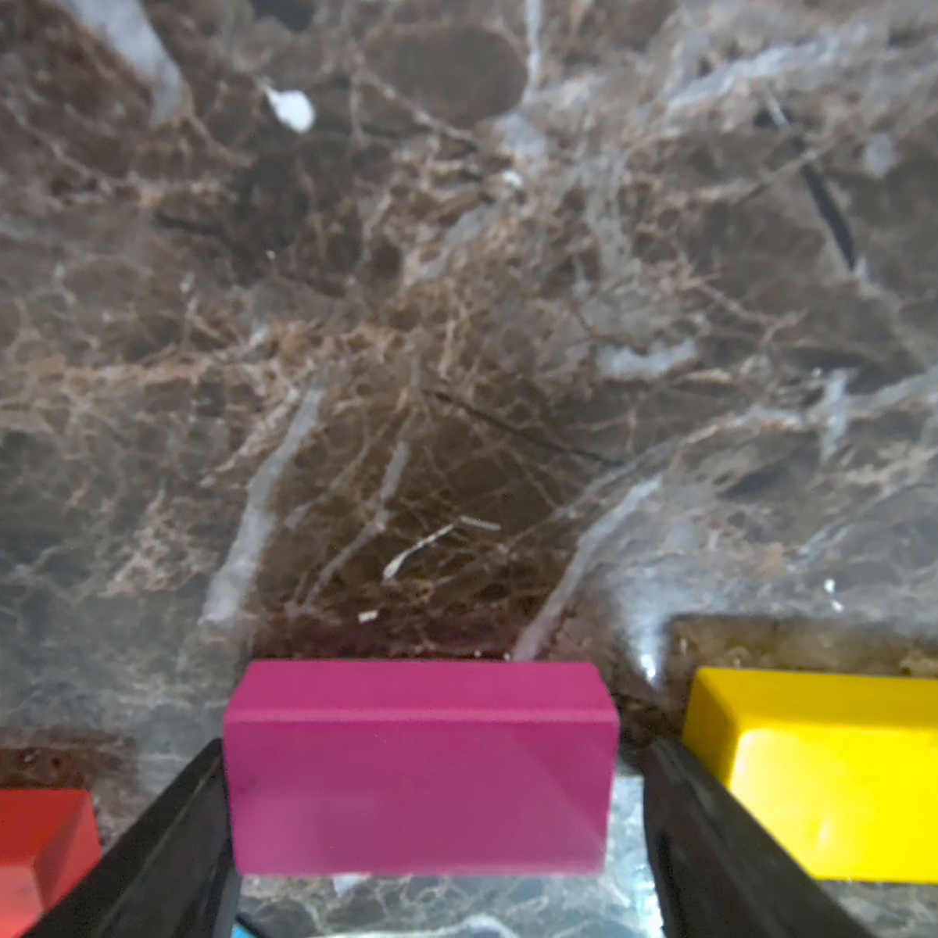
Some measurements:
the magenta block long side: 0.059 metres
sensor-to-magenta block distance: 0.079 metres
the yellow brick depth estimate: 0.083 metres
Euclidean distance the yellow brick at (904, 779) to the magenta block at (394, 767): 0.081 metres
